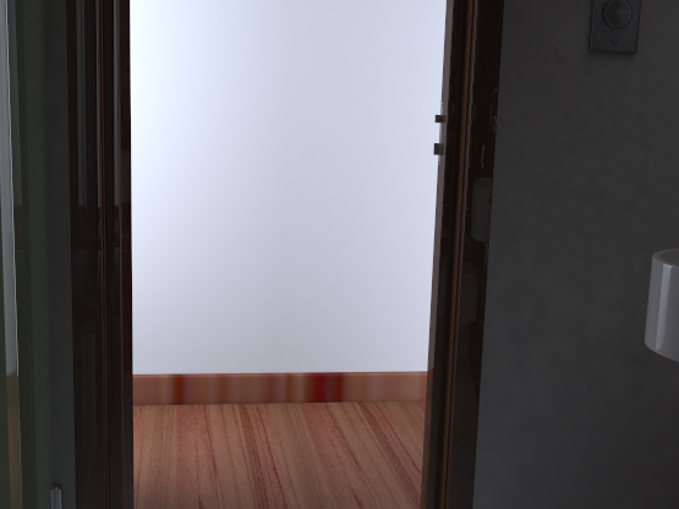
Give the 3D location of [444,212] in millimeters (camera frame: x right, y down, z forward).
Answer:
(234, -94, 2407)

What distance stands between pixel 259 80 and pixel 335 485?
4.74 feet

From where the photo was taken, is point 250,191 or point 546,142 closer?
point 546,142

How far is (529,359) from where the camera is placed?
7.91ft

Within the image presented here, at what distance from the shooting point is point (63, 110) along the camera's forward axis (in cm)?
219

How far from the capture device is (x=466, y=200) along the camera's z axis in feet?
7.65

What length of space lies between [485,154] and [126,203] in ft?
2.55

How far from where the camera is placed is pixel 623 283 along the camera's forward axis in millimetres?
2415

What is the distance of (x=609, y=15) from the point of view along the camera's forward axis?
7.52ft

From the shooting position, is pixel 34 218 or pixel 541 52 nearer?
pixel 34 218

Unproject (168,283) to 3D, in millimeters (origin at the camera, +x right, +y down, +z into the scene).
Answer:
(-593, 103, 3861)

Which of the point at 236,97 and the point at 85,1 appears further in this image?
the point at 236,97

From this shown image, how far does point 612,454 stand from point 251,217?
178 centimetres

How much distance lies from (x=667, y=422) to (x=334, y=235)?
1.70 meters

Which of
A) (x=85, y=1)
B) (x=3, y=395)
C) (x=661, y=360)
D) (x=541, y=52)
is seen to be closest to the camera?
(x=3, y=395)

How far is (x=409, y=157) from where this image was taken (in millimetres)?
3915

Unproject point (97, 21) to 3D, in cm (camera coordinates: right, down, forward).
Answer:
(-46, -44, 217)

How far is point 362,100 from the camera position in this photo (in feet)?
12.7

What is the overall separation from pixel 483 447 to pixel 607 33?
3.12 ft

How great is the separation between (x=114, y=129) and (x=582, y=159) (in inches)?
39.0

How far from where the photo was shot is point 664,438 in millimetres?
2493

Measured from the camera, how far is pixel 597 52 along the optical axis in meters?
2.32

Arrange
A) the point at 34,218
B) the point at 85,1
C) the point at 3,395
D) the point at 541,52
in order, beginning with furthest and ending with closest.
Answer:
the point at 541,52 > the point at 85,1 > the point at 34,218 > the point at 3,395
